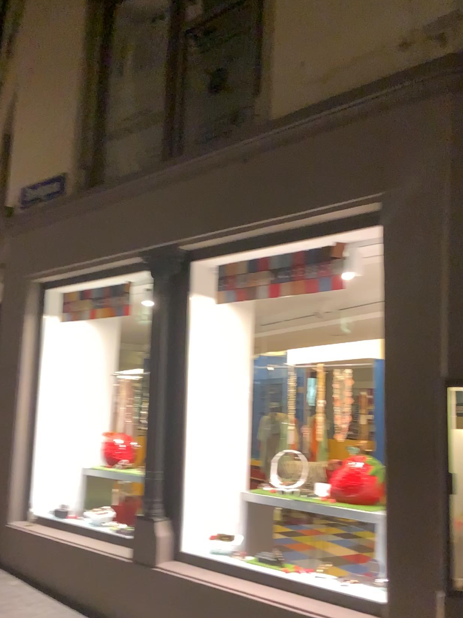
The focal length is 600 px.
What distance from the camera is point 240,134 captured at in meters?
4.07

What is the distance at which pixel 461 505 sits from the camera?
2814 millimetres

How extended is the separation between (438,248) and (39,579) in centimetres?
414

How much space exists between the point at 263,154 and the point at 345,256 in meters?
0.85

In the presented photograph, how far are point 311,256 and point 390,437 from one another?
1.35 meters

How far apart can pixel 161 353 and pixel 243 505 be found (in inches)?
52.1

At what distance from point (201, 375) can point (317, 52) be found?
7.94ft

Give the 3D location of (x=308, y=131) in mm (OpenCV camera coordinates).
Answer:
(473, -1083, 3696)

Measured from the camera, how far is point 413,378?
304cm

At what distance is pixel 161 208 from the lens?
4562 millimetres

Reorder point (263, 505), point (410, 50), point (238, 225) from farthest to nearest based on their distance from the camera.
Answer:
point (263, 505), point (238, 225), point (410, 50)

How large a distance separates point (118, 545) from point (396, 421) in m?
2.63

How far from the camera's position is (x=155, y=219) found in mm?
4586

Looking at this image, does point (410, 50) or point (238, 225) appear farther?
point (238, 225)

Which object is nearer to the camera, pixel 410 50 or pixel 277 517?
pixel 410 50

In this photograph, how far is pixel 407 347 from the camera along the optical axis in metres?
3.09

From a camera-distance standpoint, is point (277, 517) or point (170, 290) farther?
point (170, 290)

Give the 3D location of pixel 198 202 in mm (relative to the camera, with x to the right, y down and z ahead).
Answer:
(-236, -753, 4298)

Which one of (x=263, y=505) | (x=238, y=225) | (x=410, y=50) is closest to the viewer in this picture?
(x=410, y=50)

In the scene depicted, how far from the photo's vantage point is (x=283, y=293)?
3.91 meters

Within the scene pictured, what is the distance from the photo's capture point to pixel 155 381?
4.51 metres

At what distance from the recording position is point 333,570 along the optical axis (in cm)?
352

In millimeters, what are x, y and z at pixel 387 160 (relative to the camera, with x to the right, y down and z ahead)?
(861, -818, 3310)
